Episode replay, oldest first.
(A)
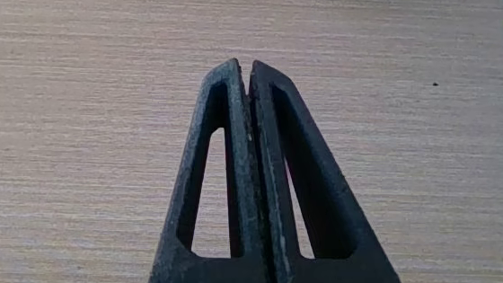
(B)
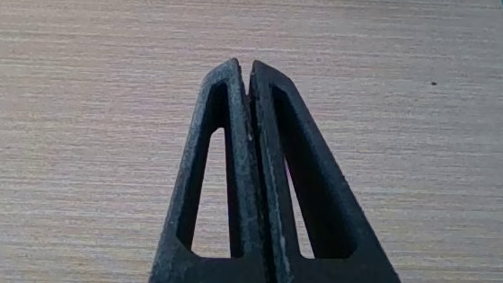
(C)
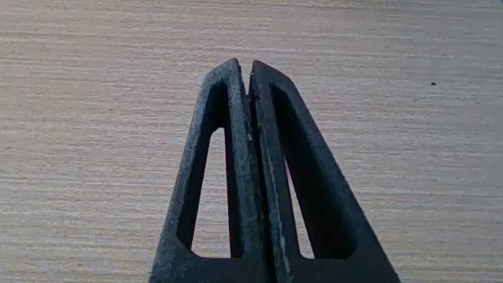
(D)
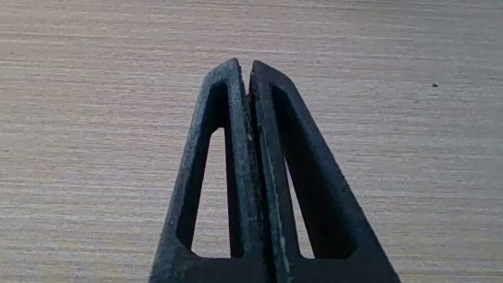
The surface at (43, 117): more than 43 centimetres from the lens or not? No.
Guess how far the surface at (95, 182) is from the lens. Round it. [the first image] 27 centimetres.
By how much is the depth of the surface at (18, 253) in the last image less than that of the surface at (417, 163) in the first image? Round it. 5 centimetres.
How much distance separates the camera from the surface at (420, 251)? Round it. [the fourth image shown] 28 centimetres.
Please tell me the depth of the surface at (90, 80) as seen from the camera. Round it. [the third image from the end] 30 centimetres.
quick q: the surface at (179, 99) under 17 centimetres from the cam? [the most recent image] No.
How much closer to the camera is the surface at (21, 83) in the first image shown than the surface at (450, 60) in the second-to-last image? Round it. 4 centimetres.
